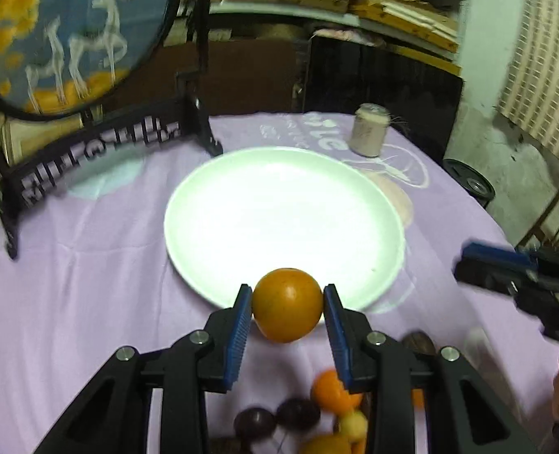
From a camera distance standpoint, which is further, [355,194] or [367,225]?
[355,194]

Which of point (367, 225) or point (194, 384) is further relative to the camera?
point (367, 225)

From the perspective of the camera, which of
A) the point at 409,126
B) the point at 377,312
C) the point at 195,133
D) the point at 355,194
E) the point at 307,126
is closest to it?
the point at 377,312

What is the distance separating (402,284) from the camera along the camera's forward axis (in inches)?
9.70

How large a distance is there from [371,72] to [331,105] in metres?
0.251

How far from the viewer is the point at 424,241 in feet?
0.959

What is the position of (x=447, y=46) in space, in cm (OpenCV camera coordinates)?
(93.1, -101.0, 89.2)

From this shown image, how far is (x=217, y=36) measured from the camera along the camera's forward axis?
0.799 m

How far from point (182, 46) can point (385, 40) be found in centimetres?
101.2

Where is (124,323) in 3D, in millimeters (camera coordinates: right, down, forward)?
(-141, 87, 186)

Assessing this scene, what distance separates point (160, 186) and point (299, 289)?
11.49 inches

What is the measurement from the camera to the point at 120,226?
0.268 metres

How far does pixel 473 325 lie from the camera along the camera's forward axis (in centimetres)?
20.4

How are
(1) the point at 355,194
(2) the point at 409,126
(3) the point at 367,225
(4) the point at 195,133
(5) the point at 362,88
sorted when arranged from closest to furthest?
(3) the point at 367,225 → (1) the point at 355,194 → (4) the point at 195,133 → (5) the point at 362,88 → (2) the point at 409,126

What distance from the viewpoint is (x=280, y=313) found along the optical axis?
0.352 ft

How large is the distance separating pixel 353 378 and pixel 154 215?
11.43 inches

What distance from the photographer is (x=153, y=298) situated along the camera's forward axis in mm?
209

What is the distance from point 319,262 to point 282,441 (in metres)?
0.175

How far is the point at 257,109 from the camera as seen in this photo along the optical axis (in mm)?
1019

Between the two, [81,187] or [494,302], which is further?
[81,187]

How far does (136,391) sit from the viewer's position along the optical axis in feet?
0.178

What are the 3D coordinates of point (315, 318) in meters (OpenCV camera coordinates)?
(0.017, 0.044, 0.114)

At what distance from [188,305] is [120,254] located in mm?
107
